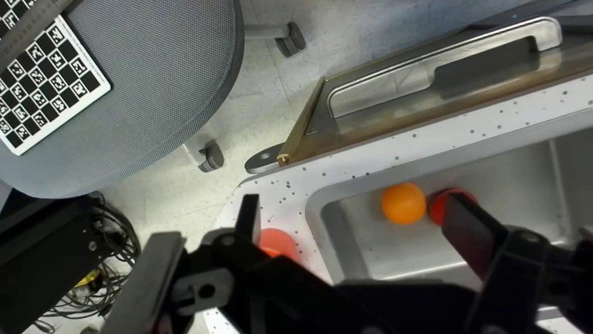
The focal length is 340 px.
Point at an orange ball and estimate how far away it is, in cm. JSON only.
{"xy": [402, 197], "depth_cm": 30.5}
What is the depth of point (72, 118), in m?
0.425
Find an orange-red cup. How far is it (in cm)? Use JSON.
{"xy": [276, 242], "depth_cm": 31.4}
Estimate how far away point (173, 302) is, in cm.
9.4
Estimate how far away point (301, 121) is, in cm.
42.4
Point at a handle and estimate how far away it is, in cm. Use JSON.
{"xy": [406, 78], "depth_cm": 36.5}
